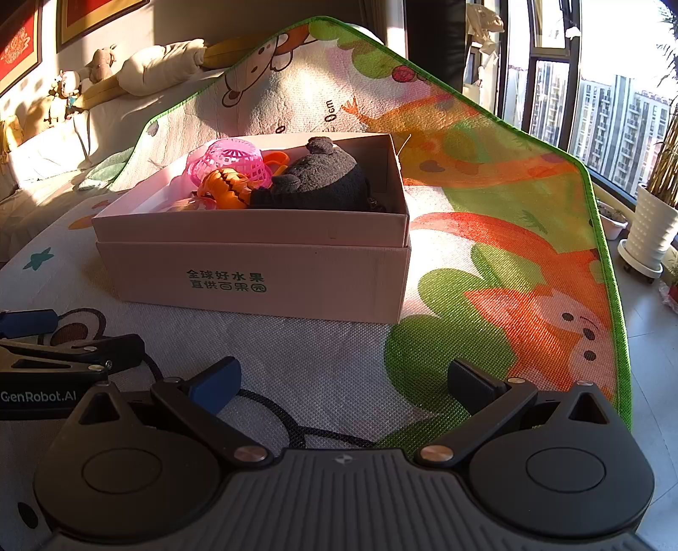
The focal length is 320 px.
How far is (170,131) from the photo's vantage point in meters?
0.673

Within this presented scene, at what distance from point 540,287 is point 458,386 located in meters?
0.136

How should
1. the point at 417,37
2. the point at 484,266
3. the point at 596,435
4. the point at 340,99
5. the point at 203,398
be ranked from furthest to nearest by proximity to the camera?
the point at 417,37 > the point at 340,99 > the point at 484,266 > the point at 203,398 > the point at 596,435

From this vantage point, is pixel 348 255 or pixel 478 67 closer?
pixel 348 255

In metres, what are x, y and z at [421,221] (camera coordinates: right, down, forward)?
(0.073, -0.061, 0.287)

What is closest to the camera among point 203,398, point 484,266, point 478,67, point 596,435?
point 596,435

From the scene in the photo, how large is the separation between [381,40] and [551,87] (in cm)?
255.1

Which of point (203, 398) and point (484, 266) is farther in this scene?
point (484, 266)

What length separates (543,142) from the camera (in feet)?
1.219

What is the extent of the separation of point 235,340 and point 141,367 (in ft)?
0.200

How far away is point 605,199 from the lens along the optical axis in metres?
1.526

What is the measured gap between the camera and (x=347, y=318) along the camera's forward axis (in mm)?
181

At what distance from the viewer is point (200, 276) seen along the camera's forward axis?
0.170m

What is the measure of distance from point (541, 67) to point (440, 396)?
3480 millimetres

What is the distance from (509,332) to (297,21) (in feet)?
4.591

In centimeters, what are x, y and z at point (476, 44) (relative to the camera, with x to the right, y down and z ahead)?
(65.9, -120.4, 112.5)

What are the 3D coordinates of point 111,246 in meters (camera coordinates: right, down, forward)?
(-0.150, -0.026, 0.162)

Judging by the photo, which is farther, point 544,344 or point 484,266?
point 484,266

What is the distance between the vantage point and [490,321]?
0.600 feet

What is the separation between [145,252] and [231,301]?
0.063 metres

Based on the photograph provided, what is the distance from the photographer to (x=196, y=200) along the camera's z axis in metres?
0.223

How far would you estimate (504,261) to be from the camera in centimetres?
23.6

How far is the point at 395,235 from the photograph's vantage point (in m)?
0.147
